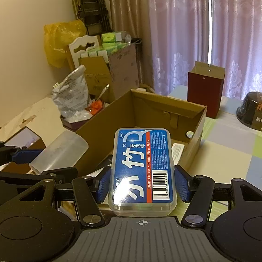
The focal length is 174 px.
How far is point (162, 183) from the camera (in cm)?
12.0
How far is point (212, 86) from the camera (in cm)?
48.5
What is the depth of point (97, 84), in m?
1.17
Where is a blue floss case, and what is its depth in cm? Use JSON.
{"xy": [143, 166], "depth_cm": 12.9}
